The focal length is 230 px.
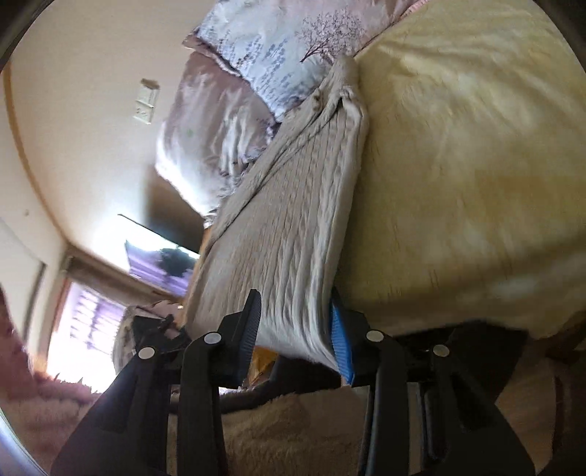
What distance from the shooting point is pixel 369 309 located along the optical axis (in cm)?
10.5

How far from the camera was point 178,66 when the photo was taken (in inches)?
18.23

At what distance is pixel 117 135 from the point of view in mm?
668

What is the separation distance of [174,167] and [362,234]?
69.7 centimetres

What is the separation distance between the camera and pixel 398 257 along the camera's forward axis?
10.2cm

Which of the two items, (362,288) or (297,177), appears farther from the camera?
(297,177)

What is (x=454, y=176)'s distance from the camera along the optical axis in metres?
0.085

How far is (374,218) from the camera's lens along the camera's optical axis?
0.127 m

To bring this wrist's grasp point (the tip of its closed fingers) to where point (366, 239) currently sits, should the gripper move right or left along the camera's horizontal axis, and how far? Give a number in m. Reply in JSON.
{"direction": "right", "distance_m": 0.042}

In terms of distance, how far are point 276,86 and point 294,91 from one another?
0.133ft

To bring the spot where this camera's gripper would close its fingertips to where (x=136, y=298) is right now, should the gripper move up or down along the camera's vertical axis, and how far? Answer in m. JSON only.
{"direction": "down", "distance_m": 0.960}

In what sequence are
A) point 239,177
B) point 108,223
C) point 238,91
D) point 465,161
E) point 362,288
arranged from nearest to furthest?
point 465,161 < point 362,288 < point 238,91 < point 239,177 < point 108,223

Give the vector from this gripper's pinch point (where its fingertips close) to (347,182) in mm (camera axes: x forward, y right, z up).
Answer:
(14, 36, 74)

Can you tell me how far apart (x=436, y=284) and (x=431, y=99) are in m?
0.125

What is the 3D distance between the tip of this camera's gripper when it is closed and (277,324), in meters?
0.030

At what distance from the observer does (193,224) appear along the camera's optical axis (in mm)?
1170

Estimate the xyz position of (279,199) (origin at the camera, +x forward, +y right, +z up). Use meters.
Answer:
(0.250, -0.014, 0.044)

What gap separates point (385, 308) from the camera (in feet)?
0.323

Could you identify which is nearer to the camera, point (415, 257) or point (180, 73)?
point (415, 257)

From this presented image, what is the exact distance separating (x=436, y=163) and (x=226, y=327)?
0.431 ft

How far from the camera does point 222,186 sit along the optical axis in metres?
0.648

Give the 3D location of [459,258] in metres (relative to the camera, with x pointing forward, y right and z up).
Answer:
(0.072, 0.068, -0.008)

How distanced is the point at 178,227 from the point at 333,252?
127.7cm

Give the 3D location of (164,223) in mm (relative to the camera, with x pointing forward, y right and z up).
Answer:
(1185, -760, 89)

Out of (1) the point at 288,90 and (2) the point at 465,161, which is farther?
(1) the point at 288,90

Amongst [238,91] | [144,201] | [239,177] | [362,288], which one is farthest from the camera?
[144,201]
